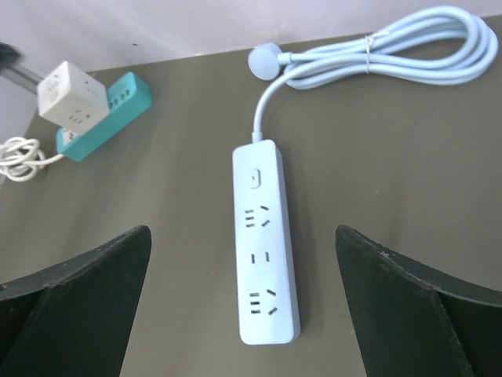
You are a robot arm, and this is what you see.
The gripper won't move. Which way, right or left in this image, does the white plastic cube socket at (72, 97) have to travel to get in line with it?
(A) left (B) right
(B)
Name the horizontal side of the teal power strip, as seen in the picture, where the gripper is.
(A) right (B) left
(A)
